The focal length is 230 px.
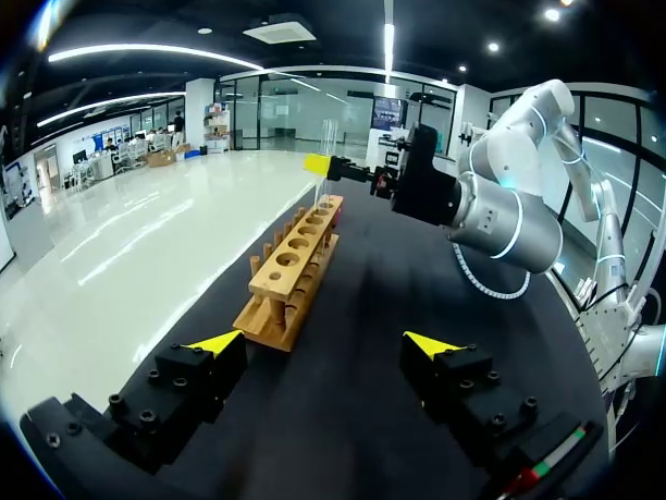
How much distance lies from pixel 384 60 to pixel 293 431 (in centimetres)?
565.8

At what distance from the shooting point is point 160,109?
484.4 cm

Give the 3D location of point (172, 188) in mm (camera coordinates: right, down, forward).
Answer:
(-2890, -1105, 3290)

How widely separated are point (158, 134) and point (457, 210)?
7.15 m

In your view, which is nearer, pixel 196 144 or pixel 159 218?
pixel 159 218

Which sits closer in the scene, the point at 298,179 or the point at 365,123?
the point at 298,179

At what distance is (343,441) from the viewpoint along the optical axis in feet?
0.47

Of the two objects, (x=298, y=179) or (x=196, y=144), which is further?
(x=196, y=144)

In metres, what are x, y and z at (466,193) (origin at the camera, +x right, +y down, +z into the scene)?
(0.159, -0.068, 0.235)

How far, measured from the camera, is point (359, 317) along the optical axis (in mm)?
274

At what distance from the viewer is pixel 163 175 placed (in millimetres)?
3967

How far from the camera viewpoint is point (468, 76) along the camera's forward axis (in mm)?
3225

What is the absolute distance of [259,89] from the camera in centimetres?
495.4

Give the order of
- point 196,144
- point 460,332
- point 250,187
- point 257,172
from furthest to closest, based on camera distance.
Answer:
point 196,144 → point 257,172 → point 250,187 → point 460,332

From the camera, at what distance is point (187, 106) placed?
4753 millimetres

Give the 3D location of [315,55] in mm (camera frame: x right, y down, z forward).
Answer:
(-403, -4378, 3753)

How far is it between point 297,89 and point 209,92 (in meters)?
2.70

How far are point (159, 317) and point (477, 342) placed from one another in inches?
64.22

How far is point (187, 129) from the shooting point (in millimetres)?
5084

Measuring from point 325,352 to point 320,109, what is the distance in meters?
6.21

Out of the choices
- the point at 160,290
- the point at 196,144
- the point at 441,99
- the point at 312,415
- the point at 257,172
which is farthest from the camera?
the point at 196,144

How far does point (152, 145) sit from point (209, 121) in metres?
1.77

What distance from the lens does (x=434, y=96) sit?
4.33m
